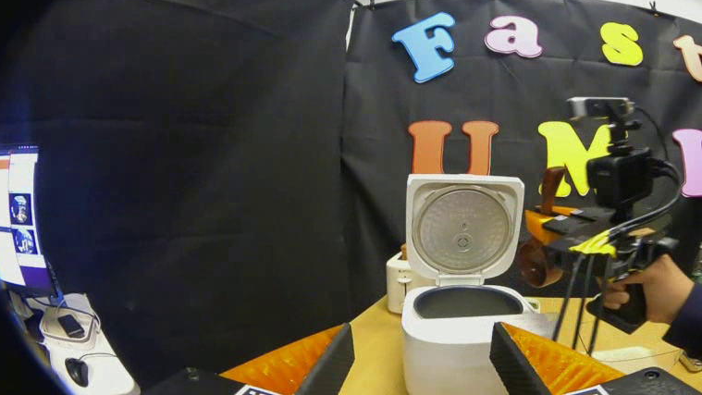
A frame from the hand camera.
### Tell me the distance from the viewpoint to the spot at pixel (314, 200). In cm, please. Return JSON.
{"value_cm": 100.7}

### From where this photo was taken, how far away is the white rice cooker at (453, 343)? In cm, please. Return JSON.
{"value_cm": 28.5}

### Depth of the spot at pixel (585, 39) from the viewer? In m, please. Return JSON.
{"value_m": 0.667}

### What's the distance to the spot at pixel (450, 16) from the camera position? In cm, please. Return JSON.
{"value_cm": 93.5}

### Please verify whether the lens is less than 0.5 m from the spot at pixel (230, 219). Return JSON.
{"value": false}

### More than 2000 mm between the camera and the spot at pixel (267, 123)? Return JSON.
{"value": false}

